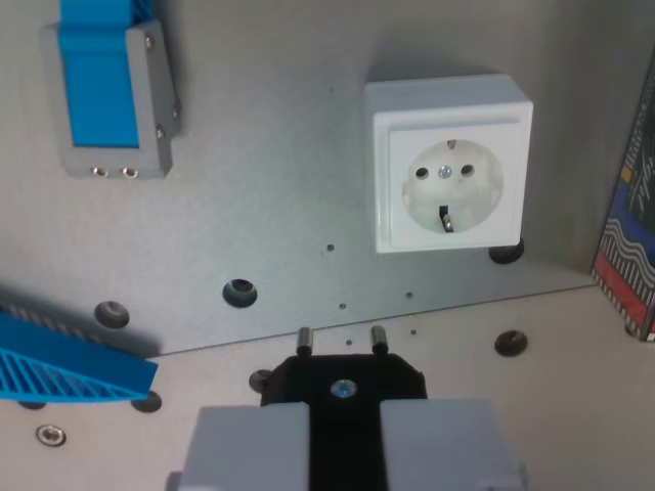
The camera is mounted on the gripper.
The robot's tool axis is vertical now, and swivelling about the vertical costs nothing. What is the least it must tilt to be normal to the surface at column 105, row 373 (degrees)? 90
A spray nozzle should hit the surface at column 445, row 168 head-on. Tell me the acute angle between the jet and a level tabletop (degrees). 78
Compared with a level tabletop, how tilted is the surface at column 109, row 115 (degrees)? 3
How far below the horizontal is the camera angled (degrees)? 62
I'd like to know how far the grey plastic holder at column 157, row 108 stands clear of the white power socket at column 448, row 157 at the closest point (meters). 0.08
